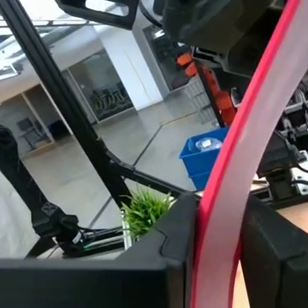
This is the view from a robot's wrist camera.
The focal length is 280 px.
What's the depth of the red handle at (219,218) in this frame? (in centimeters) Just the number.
7
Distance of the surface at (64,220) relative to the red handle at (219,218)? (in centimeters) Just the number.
78
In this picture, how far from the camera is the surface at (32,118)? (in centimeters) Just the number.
530
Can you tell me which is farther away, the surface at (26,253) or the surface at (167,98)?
surface at (167,98)
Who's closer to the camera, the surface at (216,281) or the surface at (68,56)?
surface at (216,281)
